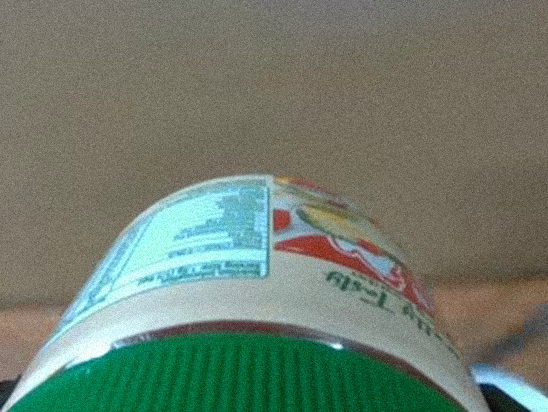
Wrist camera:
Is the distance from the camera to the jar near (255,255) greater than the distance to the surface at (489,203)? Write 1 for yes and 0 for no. 0
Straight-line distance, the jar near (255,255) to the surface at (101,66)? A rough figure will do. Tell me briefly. Looks like 144 mm.
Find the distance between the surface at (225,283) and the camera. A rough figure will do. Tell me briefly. 72 mm from the camera.
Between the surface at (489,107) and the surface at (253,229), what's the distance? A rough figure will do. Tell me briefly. 127 mm
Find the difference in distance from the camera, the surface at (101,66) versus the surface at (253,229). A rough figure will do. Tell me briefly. Estimated 115 mm.
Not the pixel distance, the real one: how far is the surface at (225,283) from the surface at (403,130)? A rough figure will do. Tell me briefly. Just about 140 mm.
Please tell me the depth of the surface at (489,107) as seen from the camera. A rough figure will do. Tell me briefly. Close to 186 mm.
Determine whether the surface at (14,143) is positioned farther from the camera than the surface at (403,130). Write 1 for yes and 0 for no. 1
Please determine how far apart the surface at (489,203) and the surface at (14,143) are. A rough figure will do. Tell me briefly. Around 184 mm.
